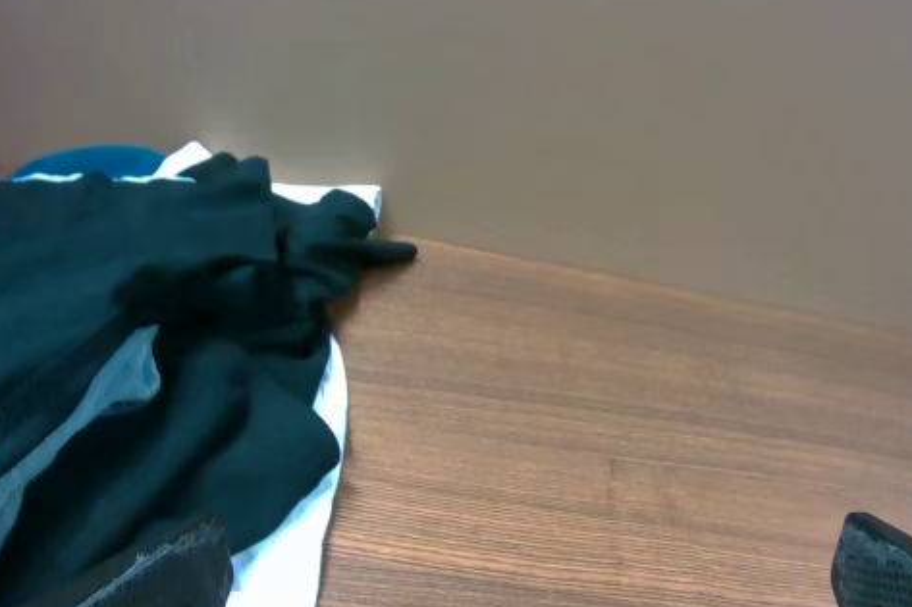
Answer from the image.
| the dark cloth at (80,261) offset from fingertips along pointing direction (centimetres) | 21.1 |
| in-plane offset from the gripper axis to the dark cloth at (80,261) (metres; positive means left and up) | 0.221, -0.033 |
